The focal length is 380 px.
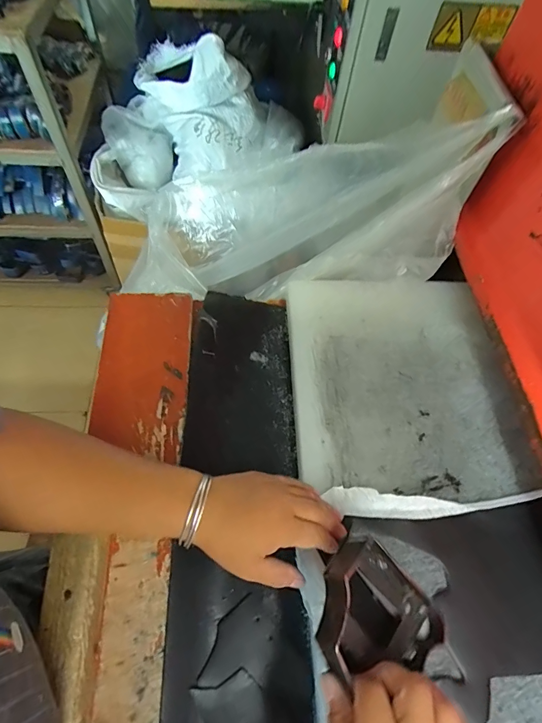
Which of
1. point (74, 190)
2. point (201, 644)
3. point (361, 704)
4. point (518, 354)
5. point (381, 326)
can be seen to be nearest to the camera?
point (361, 704)

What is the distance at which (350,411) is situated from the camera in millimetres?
458

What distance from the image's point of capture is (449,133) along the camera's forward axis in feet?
1.47

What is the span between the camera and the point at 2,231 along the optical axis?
1240 mm

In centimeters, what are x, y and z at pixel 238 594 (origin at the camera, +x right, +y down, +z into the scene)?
(-3.3, 23.5, 38.8)

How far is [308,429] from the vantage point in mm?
443

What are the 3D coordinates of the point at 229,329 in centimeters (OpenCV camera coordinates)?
(-5.6, -4.3, 51.9)

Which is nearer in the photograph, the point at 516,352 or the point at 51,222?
the point at 516,352

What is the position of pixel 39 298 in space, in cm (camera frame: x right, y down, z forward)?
(-93.6, -25.6, 155.8)

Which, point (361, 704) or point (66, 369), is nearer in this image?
point (361, 704)

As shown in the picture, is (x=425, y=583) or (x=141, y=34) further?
(x=141, y=34)

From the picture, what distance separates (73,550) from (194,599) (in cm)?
12.6

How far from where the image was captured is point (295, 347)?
0.51 m

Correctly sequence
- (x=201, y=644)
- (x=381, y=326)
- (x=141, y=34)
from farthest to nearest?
(x=141, y=34) > (x=381, y=326) > (x=201, y=644)

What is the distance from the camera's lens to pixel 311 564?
383 mm

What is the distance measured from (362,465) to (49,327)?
5.487 ft

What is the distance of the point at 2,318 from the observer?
62.60 inches

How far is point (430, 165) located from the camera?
470mm

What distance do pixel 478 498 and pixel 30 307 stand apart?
1.73 meters

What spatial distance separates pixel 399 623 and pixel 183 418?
293mm

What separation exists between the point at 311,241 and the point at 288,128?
2.675 ft

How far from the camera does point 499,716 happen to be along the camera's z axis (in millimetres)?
335

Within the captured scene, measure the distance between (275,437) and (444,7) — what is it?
32.94 inches
